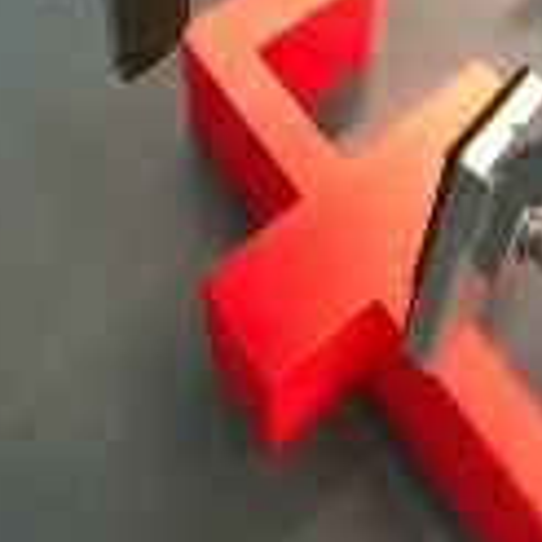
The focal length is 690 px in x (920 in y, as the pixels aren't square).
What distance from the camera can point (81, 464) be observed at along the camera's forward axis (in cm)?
18.6

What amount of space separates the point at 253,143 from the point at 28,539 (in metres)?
0.103

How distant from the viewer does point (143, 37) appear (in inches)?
6.81

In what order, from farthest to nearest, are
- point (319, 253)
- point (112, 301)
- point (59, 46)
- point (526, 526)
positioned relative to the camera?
point (59, 46) → point (112, 301) → point (319, 253) → point (526, 526)

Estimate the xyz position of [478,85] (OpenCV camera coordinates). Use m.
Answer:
(0.060, -0.041, 0.207)

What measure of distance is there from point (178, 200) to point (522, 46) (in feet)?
0.438

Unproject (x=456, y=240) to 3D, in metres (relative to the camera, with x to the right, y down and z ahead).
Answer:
(0.032, -0.004, 0.123)

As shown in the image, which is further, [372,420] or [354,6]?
[354,6]

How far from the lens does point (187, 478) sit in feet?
0.608

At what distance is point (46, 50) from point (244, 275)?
12.7cm

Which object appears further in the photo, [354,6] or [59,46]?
[59,46]

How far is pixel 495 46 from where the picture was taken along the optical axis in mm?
258

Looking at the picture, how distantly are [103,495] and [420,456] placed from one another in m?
0.086

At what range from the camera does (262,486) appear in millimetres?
185

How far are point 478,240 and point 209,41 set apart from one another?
4.69 inches

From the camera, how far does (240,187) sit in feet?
0.735

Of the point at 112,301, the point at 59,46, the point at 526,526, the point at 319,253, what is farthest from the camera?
the point at 59,46

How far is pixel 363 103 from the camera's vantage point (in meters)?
0.245

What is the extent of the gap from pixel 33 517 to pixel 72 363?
1.41 inches

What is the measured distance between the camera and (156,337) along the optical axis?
20.4cm

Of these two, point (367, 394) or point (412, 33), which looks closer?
point (367, 394)

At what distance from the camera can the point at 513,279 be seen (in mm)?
214

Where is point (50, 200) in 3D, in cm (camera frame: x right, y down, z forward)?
(-7.3, -1.7, 22.5)
